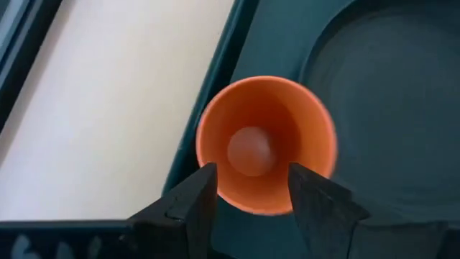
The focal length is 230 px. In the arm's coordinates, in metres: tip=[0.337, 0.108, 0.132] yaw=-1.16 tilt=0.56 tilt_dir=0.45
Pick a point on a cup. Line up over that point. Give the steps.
Cup: pixel (266, 144)
Going straight down, the gripper lands at: (245, 178)
Error right in the picture ≈ 0.018 m
Error up in the picture ≈ 0.029 m
Picture right, in the arm's axes = (cos(yaw), sin(yaw)) = (cos(-1.16), sin(-1.16)) = (0.399, -0.917)
Picture up, in the arm's axes = (-sin(yaw), cos(yaw)) = (0.917, 0.399)
Move = error right × picture right + error up × picture up = 0.018 × (0.399, -0.917) + 0.029 × (0.917, 0.399) = (0.034, -0.005) m
Target = tip + move = (0.337, 0.108) + (0.034, -0.005) = (0.371, 0.103) m
Distance to move = √(0.034² + (-0.005)²) = 0.034 m
Lined up already (within 0.02 m)? 0.034 ≥ 0.02, so no
